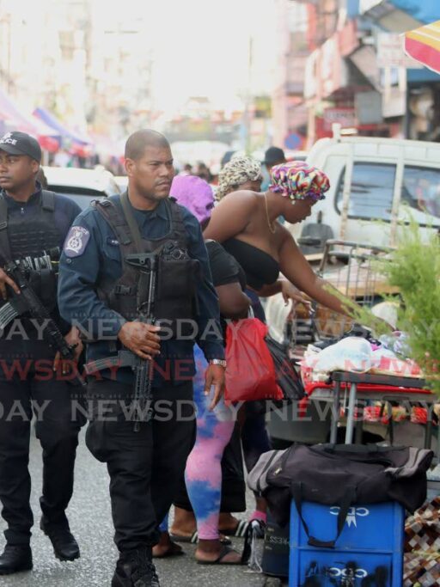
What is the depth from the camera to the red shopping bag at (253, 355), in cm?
1051.2
